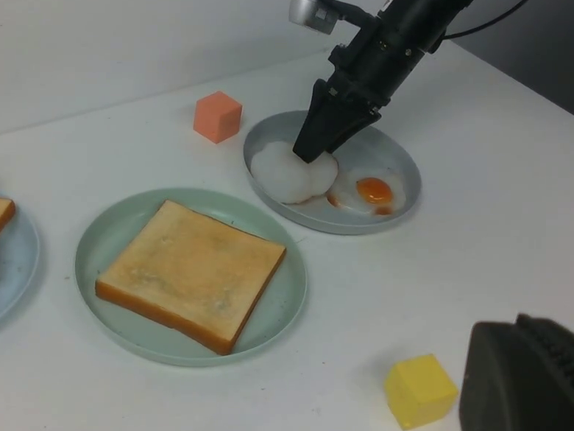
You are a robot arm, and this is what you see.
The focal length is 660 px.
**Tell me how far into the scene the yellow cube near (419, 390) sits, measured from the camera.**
0.473 meters

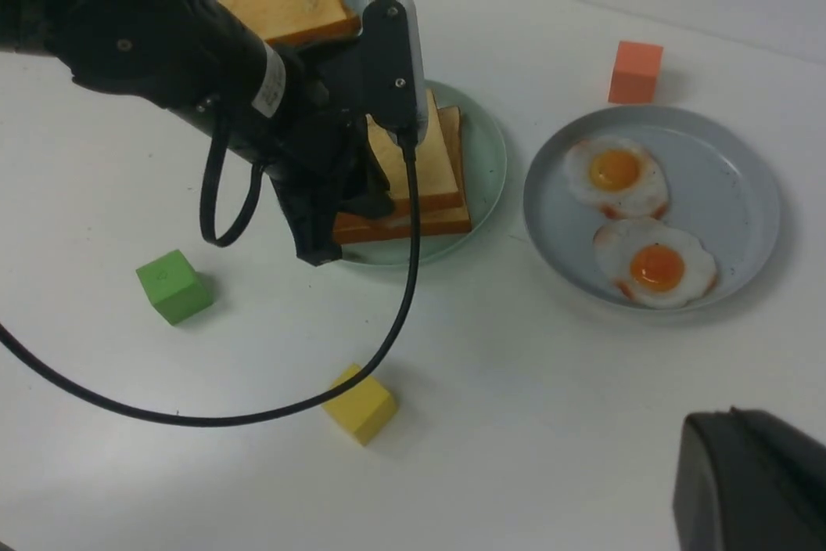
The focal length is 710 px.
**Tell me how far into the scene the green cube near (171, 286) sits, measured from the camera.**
0.503 meters

